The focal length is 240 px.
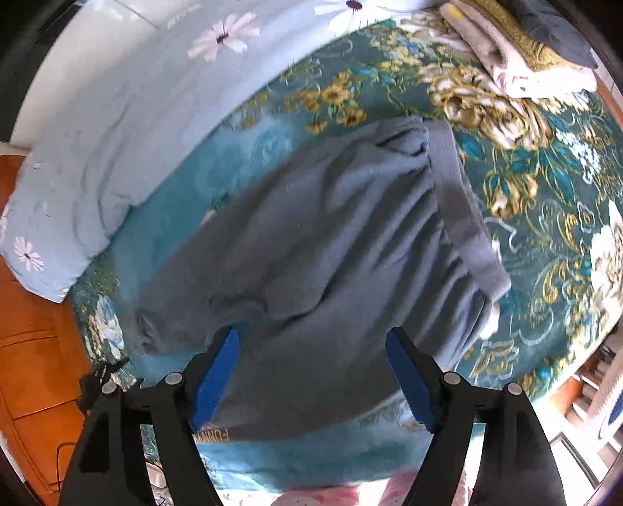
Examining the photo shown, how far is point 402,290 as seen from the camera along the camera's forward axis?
274mm

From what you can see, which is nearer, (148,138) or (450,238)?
(450,238)

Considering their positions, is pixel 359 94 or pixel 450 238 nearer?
pixel 450 238

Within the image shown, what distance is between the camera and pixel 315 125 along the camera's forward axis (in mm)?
317

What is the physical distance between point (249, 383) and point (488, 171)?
488 mm

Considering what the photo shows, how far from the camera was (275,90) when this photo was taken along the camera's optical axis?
336 millimetres

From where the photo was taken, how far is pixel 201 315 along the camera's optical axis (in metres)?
0.380

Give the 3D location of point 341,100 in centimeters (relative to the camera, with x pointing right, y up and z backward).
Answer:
(4.7, 25.9, -30.3)

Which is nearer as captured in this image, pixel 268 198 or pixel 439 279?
pixel 439 279

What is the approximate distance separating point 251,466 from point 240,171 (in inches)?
22.83

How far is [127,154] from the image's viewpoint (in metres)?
0.381

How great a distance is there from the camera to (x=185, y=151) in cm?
38.5

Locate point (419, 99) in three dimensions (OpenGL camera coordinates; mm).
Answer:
(162, 253, -266)

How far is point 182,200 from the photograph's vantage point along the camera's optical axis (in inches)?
15.68

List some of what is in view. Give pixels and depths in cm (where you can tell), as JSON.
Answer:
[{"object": "waistband", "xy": [463, 202], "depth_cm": 23.4}, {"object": "wooden headboard", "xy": [31, 343]}, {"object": "teal floral blanket", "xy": [545, 164]}]

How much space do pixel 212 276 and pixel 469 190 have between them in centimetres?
39.0

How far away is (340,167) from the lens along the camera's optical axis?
29.6 centimetres

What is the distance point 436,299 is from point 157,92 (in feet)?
2.267
